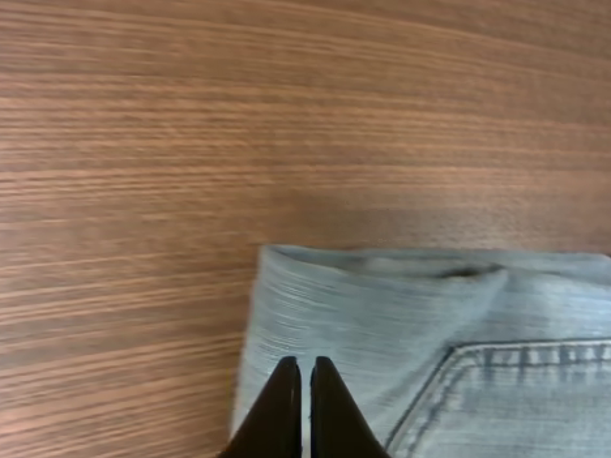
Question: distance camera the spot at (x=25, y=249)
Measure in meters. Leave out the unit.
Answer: 0.143

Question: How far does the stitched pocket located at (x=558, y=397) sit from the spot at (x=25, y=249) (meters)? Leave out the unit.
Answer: 0.235

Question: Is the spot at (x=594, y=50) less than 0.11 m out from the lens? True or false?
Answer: False.

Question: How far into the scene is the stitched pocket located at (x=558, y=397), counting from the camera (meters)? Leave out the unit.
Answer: 0.200

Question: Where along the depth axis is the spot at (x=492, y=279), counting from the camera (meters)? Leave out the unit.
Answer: 0.190

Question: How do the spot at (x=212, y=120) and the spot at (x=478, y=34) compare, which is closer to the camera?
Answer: spot at (x=212, y=120)

